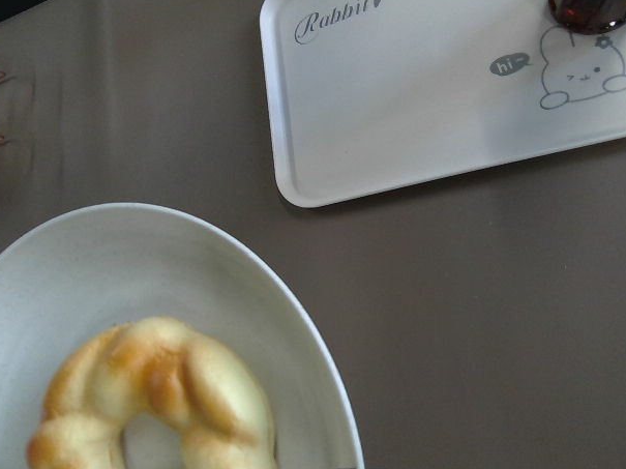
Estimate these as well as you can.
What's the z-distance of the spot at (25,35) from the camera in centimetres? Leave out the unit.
62.2
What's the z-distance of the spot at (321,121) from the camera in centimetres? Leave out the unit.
42.3
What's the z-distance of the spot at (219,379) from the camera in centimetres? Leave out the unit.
16.3
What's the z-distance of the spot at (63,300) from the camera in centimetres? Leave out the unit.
20.8
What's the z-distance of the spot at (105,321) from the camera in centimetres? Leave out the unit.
20.7
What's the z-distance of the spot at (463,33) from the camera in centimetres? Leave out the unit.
38.1
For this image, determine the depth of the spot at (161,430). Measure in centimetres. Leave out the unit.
18.0
